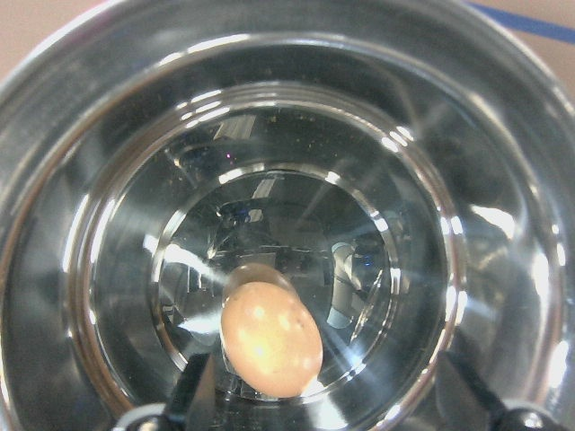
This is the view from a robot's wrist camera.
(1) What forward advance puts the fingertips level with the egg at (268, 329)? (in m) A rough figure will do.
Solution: 0.03 m or so.
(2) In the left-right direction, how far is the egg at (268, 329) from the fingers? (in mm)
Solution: Probably 23 mm left.
